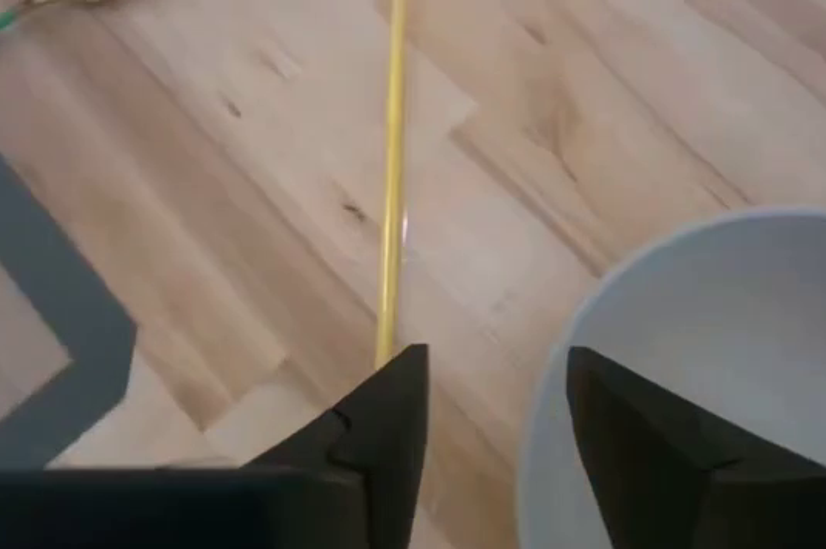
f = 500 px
The yellow stick at pixel (x=391, y=262) is the target. Which way does the white bowl at pixel (x=775, y=313) have to move in the image to reach it, right or left?
=> left
If the gripper travels 5 cm the way it's pointing, do its fingertips stop short of the point level with the yellow stick at pixel (x=391, y=262)? (Y/N)
=> Y
